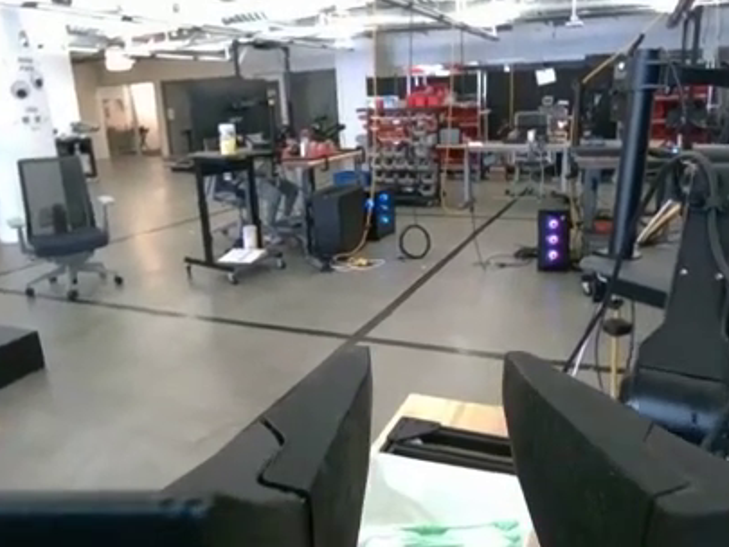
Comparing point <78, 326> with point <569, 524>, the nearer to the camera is point <569, 524>.
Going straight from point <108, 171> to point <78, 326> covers 2.86 meters.
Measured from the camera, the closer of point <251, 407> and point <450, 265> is point <251, 407>.
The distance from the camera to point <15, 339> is 2.99 meters.
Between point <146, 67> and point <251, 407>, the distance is 4.39 meters.
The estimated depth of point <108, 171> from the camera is 5.96 meters.
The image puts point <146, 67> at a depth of 5.75 meters.
